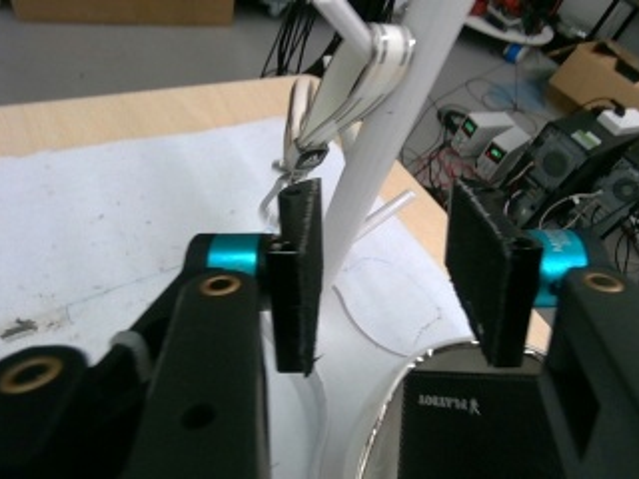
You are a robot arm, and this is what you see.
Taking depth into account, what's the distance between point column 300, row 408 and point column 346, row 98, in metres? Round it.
My estimate is 0.19 m.

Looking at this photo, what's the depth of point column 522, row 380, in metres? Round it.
That's 0.18 m.

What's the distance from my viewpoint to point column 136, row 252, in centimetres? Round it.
Point column 136, row 252 sits about 31 cm away.

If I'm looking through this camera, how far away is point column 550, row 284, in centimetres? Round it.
The camera is 8 cm from point column 550, row 284.

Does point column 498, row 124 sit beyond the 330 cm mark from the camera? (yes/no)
no

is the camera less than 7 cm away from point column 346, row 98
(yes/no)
no

